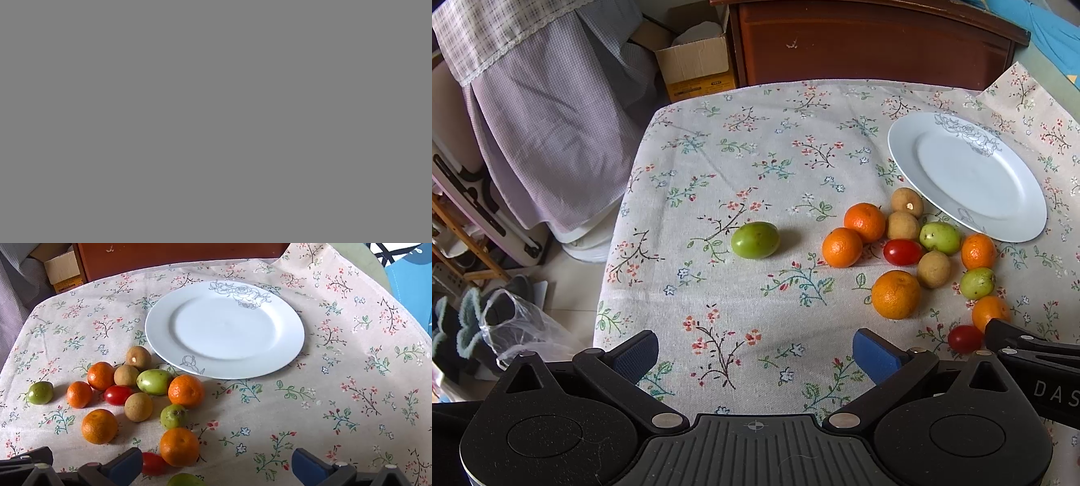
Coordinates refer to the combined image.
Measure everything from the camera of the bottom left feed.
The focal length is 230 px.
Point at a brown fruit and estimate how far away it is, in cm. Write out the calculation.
Pixel: (139, 358)
Edge pixels: (134, 367), (144, 347)
Span in pixels = √((144 - 134)² + (367 - 347)²) = 22 px
Real span ≈ 2.3 cm
Depth = focal length × real span / span in pixels = 230 × 2.3 / 22 = 24.0 cm
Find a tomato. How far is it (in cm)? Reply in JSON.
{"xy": [153, 464], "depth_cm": 17.2}
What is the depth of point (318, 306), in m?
0.326
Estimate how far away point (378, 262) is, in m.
0.220
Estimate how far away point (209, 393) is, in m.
0.229
